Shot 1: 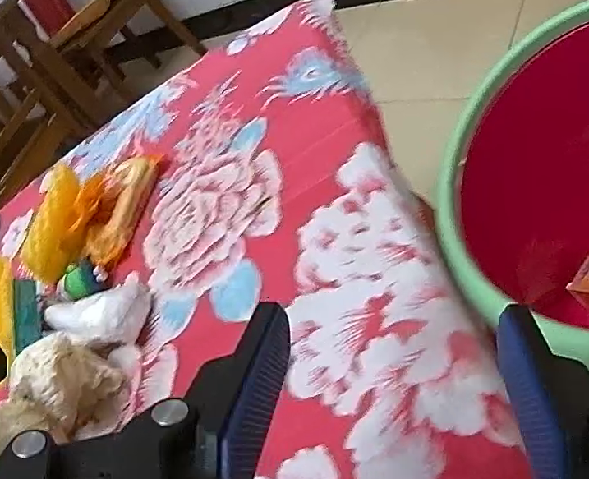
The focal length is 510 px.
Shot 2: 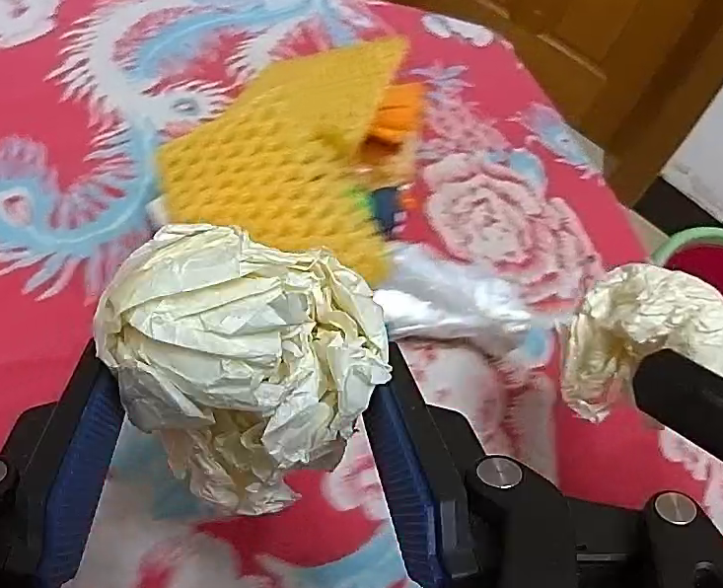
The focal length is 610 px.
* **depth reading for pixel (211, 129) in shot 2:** 20.8cm
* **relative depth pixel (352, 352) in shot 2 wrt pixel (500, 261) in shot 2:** -19.6cm
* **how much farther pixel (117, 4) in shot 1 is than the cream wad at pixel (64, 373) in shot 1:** 142.5cm
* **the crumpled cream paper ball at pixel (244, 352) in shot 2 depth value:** 9.3cm
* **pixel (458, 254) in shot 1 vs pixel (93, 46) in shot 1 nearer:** pixel (458, 254) in shot 1
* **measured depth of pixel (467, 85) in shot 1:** 108.1cm
